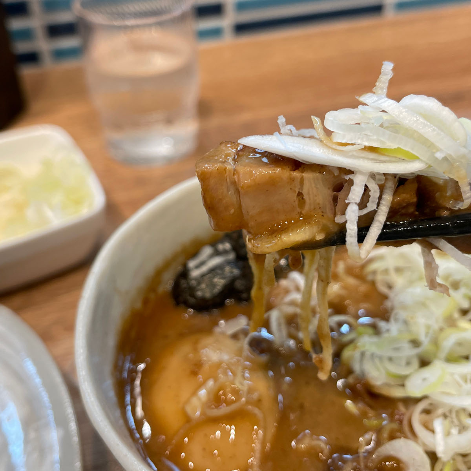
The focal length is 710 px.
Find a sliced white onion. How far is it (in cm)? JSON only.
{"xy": [330, 155], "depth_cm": 19.0}
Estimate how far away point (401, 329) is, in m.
0.26
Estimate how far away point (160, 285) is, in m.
0.27
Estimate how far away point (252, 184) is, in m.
0.19
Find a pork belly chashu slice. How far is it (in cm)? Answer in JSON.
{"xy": [316, 196], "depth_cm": 19.4}
